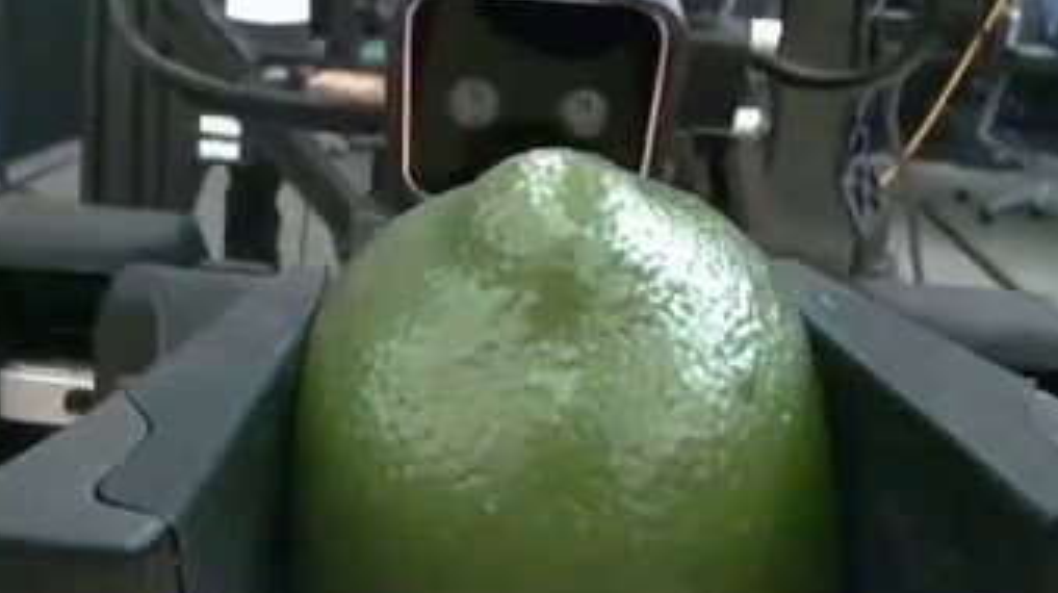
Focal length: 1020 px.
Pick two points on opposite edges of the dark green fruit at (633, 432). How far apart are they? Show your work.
Real span ≈ 4.4 cm
Edges: (301, 432), (825, 432)
Span in pixels = 825 - 301 = 524 px
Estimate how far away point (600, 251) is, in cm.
8.4
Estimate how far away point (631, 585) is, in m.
0.074
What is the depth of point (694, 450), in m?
0.077
